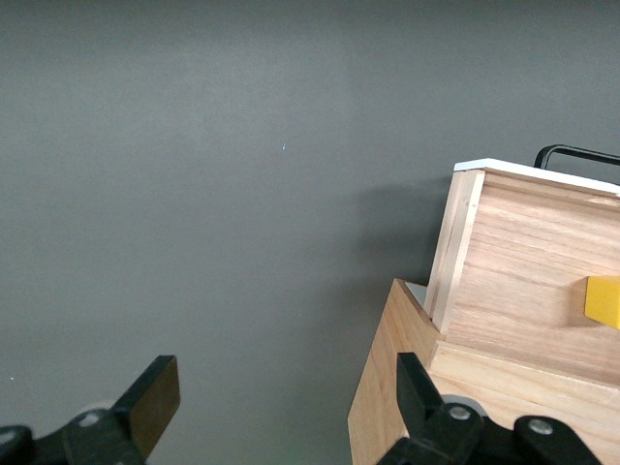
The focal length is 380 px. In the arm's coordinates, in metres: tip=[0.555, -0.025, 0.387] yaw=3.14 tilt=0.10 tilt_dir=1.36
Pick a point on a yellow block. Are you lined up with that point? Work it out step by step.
Yellow block: at (604, 288)
Spot straight below the gripper: (311, 229)
Gap right in the image ~ 0.335 m
Gap up in the image ~ -0.051 m
Image right, in the arm's axes = (cos(yaw), sin(yaw)) = (cos(3.14), sin(3.14)) = (-1.000, 0.002)
Image up, in the arm's axes = (-sin(yaw), cos(yaw)) = (-0.002, -1.000)
Move = gap right * image right + gap up * image up = 0.335 * (-1.000, 0.002) + (-0.051) * (-0.002, -1.000) = (-0.335, 0.052) m
New position = tip + move = (0.555, -0.025) + (-0.335, 0.052) = (0.220, 0.027) m
Length of the move = sqrt((-0.335)**2 + 0.052**2) = 0.339 m
Lined up (within 0.02 m)? 0.339 >= 0.02, so no
